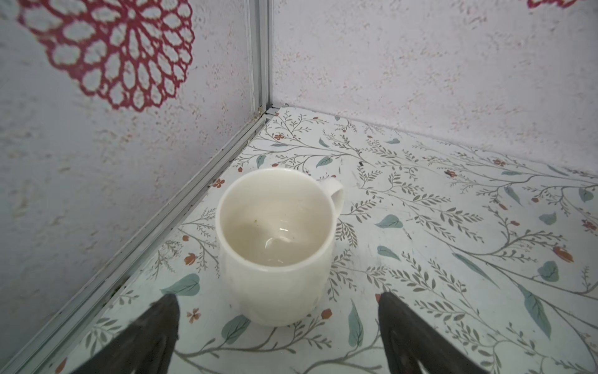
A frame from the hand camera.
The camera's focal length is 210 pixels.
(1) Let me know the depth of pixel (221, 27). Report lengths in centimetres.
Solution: about 31.4 cm
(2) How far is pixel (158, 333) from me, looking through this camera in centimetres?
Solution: about 7.8 cm
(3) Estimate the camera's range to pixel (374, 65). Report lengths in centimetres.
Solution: about 35.8 cm
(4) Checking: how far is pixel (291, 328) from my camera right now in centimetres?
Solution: about 16.5 cm
